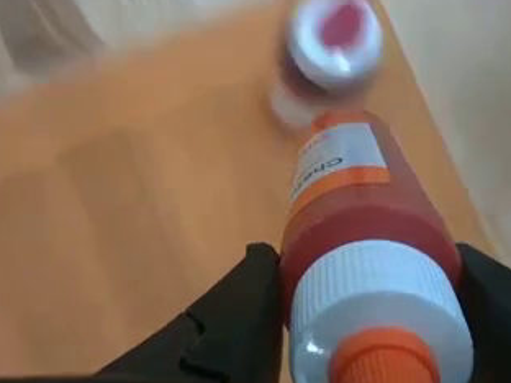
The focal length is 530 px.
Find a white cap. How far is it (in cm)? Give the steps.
Position in the image: (334, 64)
Edges: (290, 49), (379, 24)
Size in the image = sqrt((379 - 290)**2 + (49 - 24)**2) = 92 px
Actual size ~ 2.9 cm
Distance from the camera = focal length * actual size / size in the image = 530 * 2.9 / 92 = 16.7 cm
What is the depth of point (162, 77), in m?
0.254
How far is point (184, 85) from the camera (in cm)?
25.5
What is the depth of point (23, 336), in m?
0.234
